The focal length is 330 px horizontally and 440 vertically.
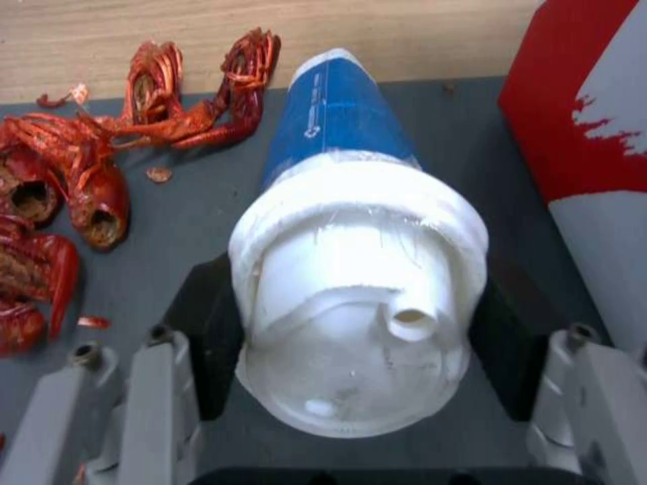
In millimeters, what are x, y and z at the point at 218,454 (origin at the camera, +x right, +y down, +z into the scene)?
(-43, 64, 129)

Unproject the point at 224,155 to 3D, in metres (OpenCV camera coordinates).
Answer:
(-0.061, -0.039, 0.198)

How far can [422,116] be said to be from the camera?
0.684 ft

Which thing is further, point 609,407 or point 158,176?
point 158,176

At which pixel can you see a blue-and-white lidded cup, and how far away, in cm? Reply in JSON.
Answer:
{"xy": [350, 296], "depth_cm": 8.6}

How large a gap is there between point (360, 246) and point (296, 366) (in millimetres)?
37

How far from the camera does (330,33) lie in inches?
9.84

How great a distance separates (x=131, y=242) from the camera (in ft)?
0.566

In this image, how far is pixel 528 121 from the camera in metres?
0.173

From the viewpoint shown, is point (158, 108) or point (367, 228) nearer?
point (367, 228)

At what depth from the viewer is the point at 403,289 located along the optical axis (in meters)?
0.085

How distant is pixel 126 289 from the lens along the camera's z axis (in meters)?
0.161

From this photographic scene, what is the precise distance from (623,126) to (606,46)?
0.084ft

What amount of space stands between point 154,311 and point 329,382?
9.8cm

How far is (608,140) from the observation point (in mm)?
125

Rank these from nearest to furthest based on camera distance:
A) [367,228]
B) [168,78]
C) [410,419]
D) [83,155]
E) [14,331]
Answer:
[367,228]
[410,419]
[14,331]
[83,155]
[168,78]

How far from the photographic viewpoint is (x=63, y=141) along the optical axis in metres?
0.173
